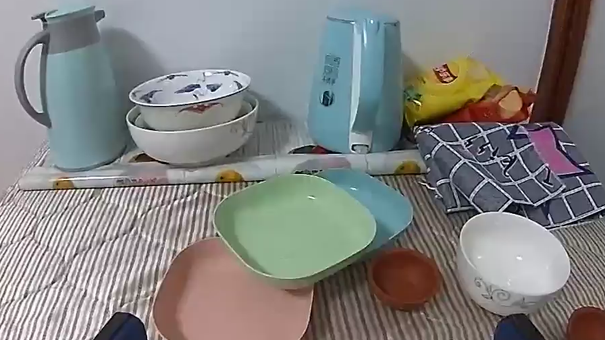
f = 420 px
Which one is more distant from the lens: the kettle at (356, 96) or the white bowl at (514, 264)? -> The kettle sits farther back.
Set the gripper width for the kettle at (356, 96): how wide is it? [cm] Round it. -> About 13 centimeters across.
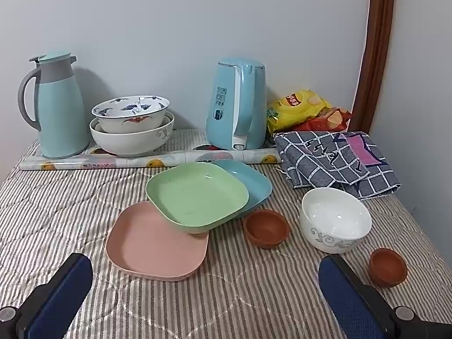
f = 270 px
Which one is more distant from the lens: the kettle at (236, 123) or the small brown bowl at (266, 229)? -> The kettle sits farther back.
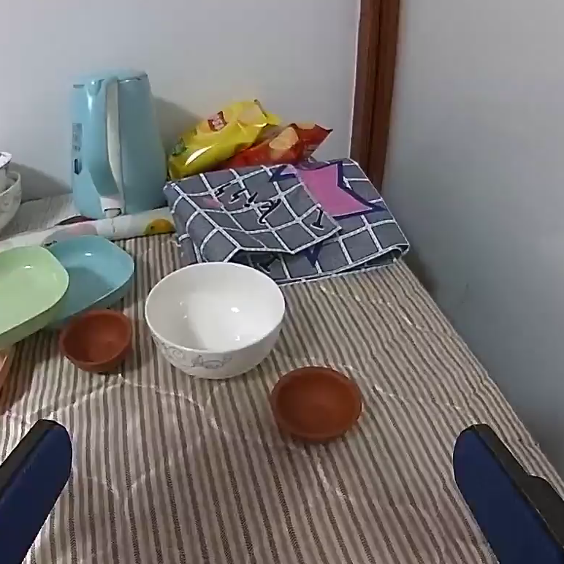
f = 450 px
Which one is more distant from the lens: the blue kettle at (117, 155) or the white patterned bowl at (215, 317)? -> The blue kettle sits farther back.
